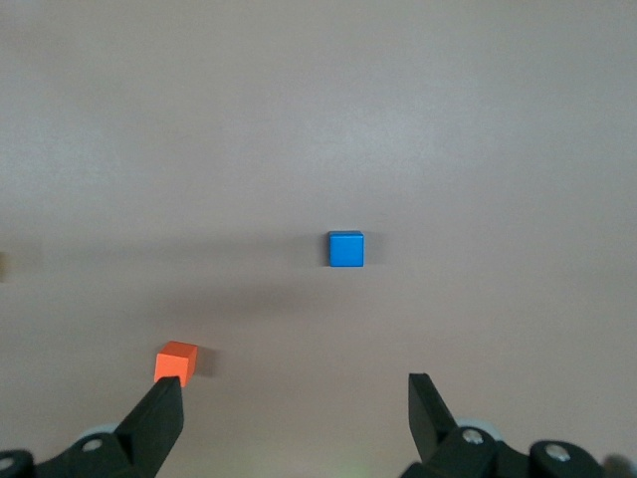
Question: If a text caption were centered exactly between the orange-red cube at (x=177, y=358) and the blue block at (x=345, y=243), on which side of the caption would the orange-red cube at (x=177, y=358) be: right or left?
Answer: left

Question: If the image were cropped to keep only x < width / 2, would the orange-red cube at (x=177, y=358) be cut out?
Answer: no

